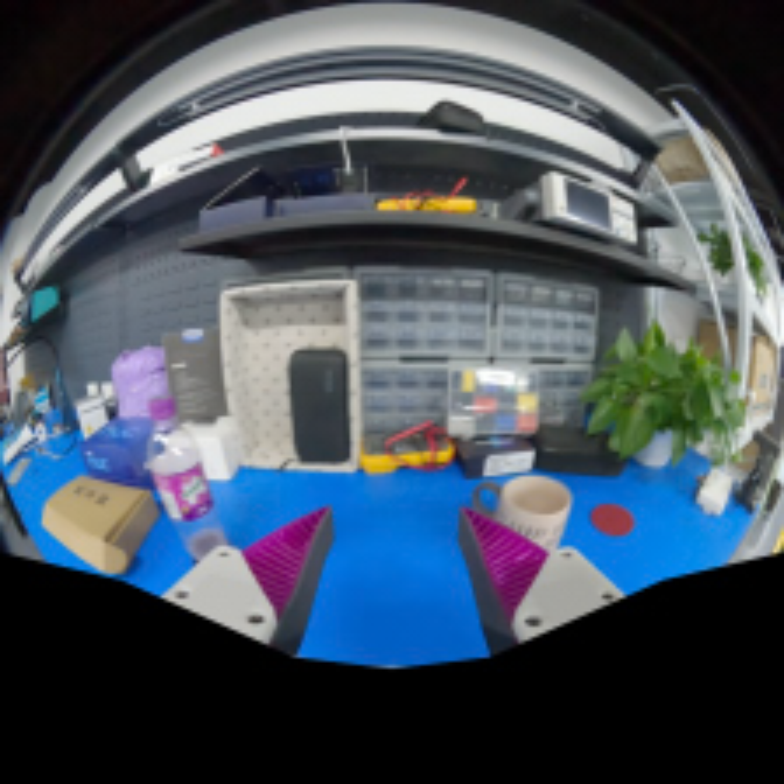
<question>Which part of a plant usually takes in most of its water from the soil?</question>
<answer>The roots</answer>
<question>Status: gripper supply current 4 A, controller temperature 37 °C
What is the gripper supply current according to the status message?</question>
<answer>4 A</answer>
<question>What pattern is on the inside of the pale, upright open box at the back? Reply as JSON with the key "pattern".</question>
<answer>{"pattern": "small dots"}</answer>
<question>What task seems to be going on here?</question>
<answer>A two-fingered gripper is held open over a workbench, perhaps about to pick something up.</answer>
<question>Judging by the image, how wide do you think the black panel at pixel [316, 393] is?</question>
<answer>approximately 10.2cm</answer>
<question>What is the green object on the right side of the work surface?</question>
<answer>A leafy potted plant</answer>
